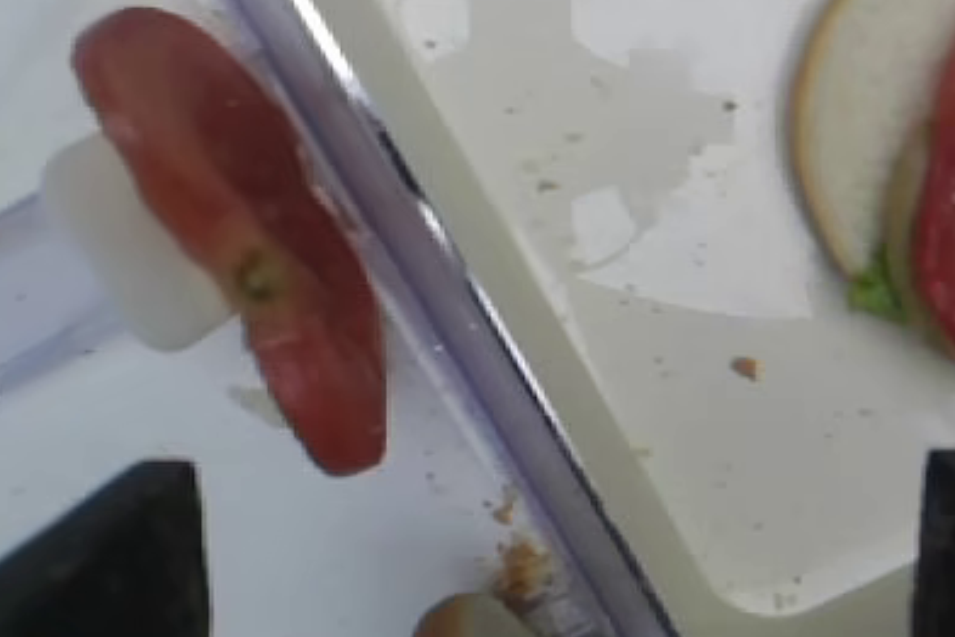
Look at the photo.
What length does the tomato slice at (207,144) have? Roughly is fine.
Roughly 0.08 meters at its longest.
